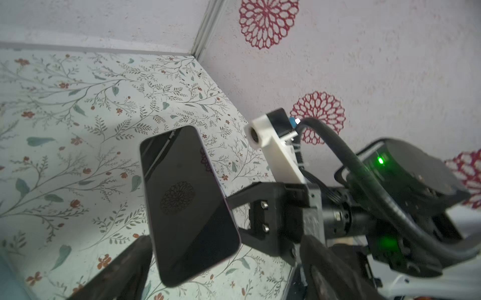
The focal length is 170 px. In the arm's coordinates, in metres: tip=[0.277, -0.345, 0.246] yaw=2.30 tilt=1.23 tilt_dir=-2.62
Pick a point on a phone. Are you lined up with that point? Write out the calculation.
Phone: at (187, 200)
Going straight down, the gripper lands at: (182, 264)
Gap right in the picture ≈ -0.006 m (as if seen from straight overhead; perspective puts the point's pixel right of the landing spot)
Gap up in the picture ≈ 0.047 m
Picture right, in the arm's axes = (cos(yaw), sin(yaw)) = (cos(2.30), sin(2.30)) = (-0.666, 0.746)
Picture up, in the arm's axes = (-sin(yaw), cos(yaw)) = (-0.746, -0.666)
Move = gap right × picture right + gap up × picture up = -0.006 × (-0.666, 0.746) + 0.047 × (-0.746, -0.666) = (-0.031, -0.036) m
Goal = tip + move = (0.277, -0.345) + (-0.031, -0.036) = (0.246, -0.381) m
Distance to move = √((-0.031)² + (-0.036)²) = 0.048 m
Lined up (within 0.02 m)? 0.048 ≥ 0.02, so no
